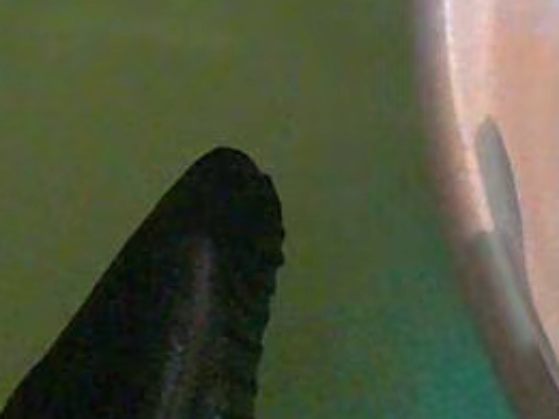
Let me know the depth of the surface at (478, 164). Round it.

About 3 inches from the camera.

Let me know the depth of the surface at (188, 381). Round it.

About 3 inches from the camera.

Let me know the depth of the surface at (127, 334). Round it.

About 3 inches from the camera.

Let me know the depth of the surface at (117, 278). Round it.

About 3 inches from the camera.

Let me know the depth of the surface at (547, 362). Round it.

About 3 inches from the camera.

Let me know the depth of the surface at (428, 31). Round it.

About 3 inches from the camera.

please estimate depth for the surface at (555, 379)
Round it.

Estimated at 3 inches.

